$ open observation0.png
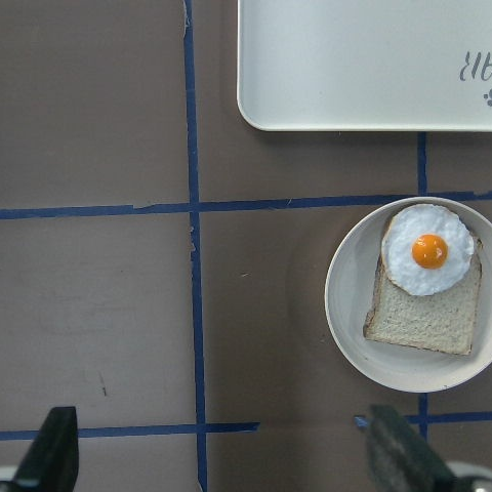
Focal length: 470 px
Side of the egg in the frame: right.
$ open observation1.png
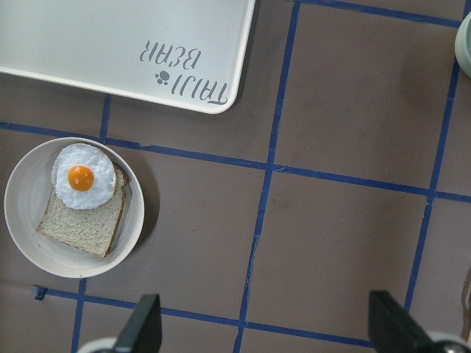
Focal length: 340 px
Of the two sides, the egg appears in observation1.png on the left.
